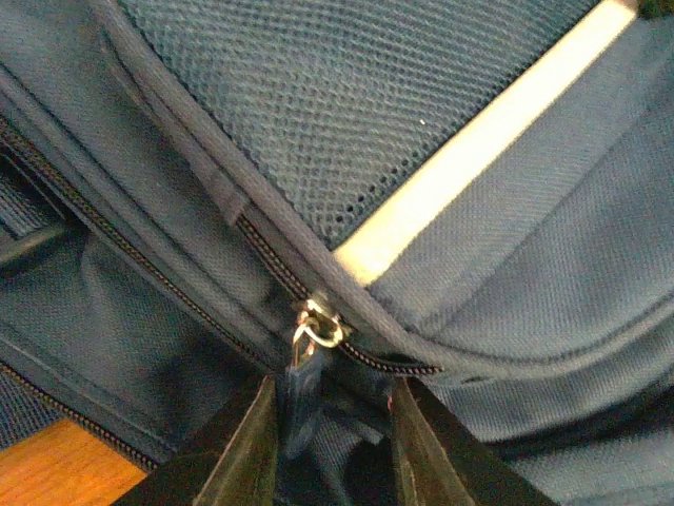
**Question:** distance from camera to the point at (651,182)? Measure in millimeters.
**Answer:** about 105 millimeters

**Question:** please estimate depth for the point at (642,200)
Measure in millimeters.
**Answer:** about 104 millimeters

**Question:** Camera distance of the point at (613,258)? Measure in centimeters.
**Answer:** about 9.8 centimeters

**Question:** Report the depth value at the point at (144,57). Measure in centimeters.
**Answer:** about 7.4 centimeters

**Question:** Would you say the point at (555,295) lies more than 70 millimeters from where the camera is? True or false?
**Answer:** true

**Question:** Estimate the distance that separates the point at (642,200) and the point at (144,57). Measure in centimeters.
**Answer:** about 11.9 centimeters

